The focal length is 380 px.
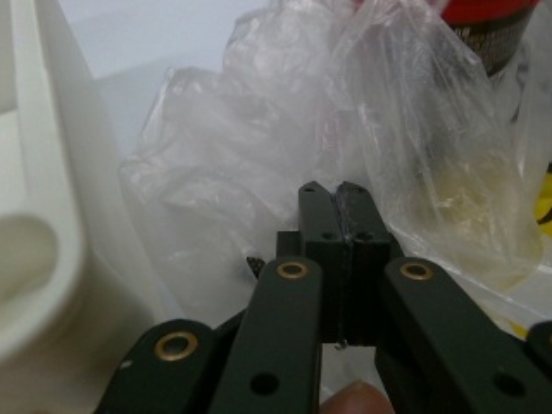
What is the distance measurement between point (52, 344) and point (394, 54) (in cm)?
10.4

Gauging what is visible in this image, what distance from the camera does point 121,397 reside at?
0.155 feet

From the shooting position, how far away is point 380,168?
0.335 feet

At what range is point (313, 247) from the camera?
0.076 meters

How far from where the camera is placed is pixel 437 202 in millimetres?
102

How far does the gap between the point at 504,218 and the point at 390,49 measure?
57mm

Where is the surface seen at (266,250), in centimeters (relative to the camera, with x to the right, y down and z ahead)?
(-0.3, 1.2, 10.7)

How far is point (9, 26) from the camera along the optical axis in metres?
0.175

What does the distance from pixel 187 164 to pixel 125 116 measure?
0.074 metres

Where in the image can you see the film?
(290, 111)

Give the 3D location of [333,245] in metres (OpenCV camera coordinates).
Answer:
(0.012, 0.008, 0.076)

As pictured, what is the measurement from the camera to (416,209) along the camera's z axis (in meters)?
0.101

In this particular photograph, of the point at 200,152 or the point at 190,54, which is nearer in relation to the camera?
the point at 200,152

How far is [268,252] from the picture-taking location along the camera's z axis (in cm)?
10.6

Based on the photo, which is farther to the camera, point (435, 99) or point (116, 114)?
point (116, 114)

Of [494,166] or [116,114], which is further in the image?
[116,114]

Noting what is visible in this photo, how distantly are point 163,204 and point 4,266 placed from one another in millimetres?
80

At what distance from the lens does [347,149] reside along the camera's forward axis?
0.104 metres
